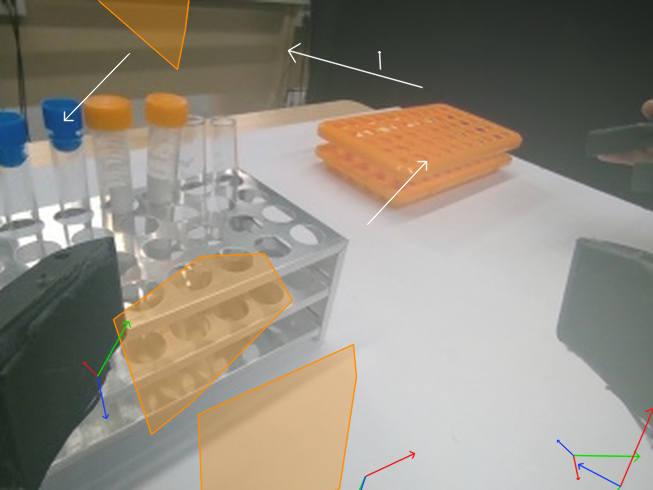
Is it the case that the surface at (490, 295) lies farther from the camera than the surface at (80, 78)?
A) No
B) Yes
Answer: A) No
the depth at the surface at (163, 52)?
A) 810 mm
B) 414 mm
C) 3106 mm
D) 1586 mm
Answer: D) 1586 mm
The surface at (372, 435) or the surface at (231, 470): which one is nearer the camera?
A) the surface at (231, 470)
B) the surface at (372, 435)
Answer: A) the surface at (231, 470)
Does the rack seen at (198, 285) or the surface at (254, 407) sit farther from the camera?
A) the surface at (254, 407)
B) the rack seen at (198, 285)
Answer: A) the surface at (254, 407)
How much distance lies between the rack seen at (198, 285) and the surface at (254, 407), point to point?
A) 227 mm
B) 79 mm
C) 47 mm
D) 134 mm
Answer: B) 79 mm
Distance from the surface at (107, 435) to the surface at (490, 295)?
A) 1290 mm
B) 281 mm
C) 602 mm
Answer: B) 281 mm
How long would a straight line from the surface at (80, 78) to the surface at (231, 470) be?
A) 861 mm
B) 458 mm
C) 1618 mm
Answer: C) 1618 mm
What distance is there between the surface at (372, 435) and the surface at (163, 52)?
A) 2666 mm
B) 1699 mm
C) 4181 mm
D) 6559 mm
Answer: B) 1699 mm
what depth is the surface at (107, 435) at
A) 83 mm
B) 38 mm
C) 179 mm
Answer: C) 179 mm
